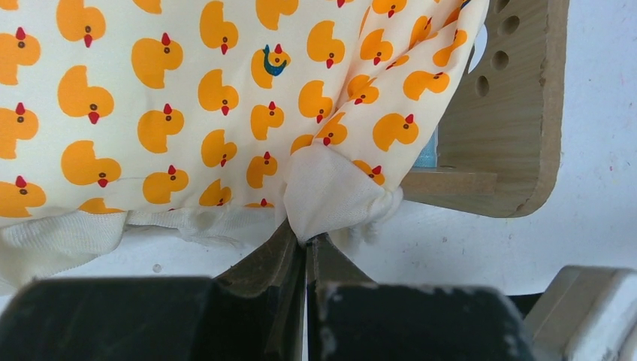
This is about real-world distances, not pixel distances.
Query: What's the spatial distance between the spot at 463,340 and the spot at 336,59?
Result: 11.4 cm
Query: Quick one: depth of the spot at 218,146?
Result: 12.5 cm
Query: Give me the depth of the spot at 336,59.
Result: 12.5 cm
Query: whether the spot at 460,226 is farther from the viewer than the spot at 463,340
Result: Yes
